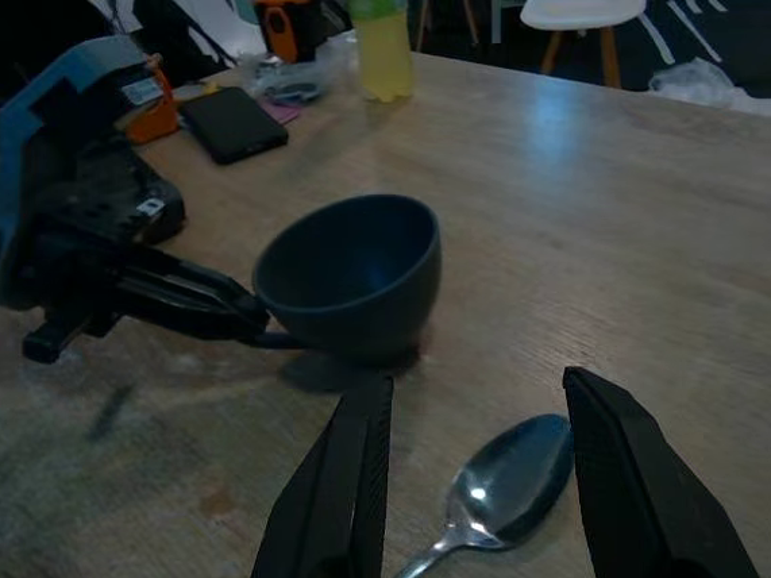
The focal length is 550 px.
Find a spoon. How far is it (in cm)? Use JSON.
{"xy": [505, 492], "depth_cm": 21.1}
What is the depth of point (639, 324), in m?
0.276
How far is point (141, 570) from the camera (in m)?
0.212
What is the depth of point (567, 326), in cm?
28.2
